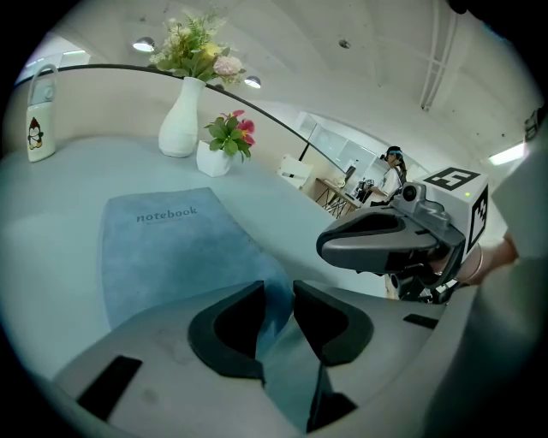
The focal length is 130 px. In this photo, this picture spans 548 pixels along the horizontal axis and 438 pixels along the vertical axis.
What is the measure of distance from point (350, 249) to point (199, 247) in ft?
0.463

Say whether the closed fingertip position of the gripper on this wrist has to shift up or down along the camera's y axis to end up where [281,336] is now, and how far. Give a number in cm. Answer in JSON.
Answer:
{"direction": "down", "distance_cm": 5.4}

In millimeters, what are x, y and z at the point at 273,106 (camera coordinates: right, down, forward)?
(-102, -3717, 3496)

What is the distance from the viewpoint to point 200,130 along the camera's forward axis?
1.469 feet

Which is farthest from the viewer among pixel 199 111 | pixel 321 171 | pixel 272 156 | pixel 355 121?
pixel 355 121

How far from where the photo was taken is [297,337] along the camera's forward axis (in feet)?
0.318

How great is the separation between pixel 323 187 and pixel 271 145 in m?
1.054

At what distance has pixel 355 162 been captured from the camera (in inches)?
105.67

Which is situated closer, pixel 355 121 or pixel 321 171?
pixel 321 171

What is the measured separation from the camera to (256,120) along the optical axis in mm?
589

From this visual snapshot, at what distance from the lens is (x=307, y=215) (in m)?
0.347

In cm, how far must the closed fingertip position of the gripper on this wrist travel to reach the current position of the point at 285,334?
5.6

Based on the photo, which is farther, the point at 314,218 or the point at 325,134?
the point at 325,134

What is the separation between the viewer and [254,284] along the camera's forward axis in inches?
3.68

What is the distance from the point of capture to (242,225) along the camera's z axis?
0.634ft

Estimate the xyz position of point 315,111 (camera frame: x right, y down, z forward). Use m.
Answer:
(1.068, -2.949, 2.887)

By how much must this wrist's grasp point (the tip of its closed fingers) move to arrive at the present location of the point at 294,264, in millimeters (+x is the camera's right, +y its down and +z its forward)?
(17, 12, 66)

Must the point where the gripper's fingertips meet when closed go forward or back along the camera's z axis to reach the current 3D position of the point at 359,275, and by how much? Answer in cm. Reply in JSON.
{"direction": "forward", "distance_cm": 11.9}

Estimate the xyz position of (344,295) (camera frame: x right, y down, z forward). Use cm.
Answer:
(4.1, 4.7, 6.6)

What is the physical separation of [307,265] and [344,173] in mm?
2518

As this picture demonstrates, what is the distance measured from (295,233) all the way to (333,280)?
0.351 feet

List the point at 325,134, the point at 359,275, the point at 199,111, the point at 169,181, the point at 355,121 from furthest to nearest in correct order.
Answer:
the point at 325,134
the point at 355,121
the point at 199,111
the point at 359,275
the point at 169,181

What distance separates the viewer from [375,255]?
0.284 ft

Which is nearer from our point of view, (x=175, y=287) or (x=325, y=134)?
(x=175, y=287)

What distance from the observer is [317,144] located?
4091 mm

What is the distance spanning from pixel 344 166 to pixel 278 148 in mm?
3817

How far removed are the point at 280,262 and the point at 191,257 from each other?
0.354 ft
